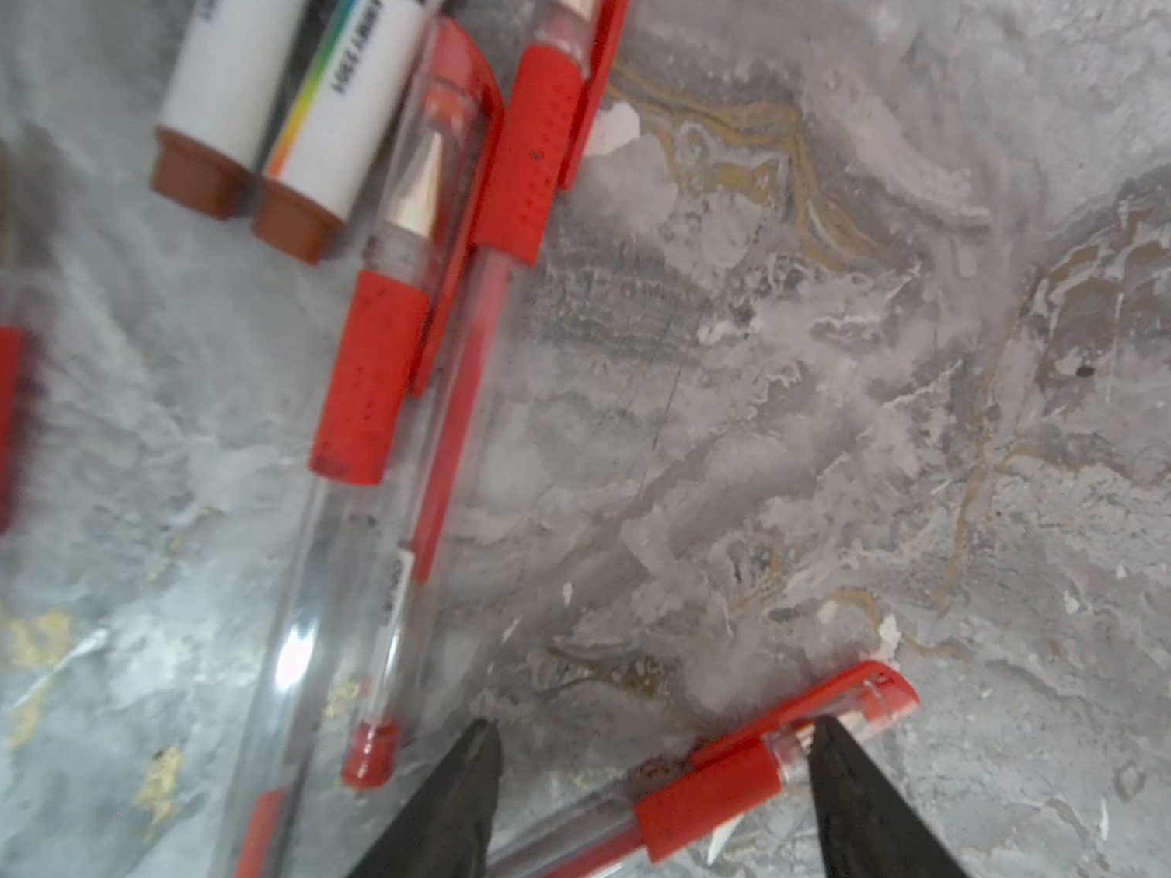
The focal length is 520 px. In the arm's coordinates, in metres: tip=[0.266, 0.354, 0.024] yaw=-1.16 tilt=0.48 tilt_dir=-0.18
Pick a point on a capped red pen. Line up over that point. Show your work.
Capped red pen: at (710, 788)
Spot straight below the gripper: (646, 714)
Error right in the image ≈ 0.013 m
Error up in the image ≈ -0.013 m
Image right, in the arm's axes = (cos(yaw), sin(yaw)) = (cos(-1.16), sin(-1.16)) = (0.399, -0.917)
Image up, in the arm's axes = (-sin(yaw), cos(yaw)) = (0.917, 0.399)
Move = error right * image right + error up * image up = 0.013 * (0.399, -0.917) + (-0.013) * (0.917, 0.399) = (-0.007, -0.017) m
Target = tip + move = (0.266, 0.354) + (-0.007, -0.017) = (0.259, 0.337) m
Distance to move = sqrt((-0.007)^2 + (-0.017)^2) = 0.018 m
Lined up already (within 0.02 m)? 0.018 < 0.02, so yes
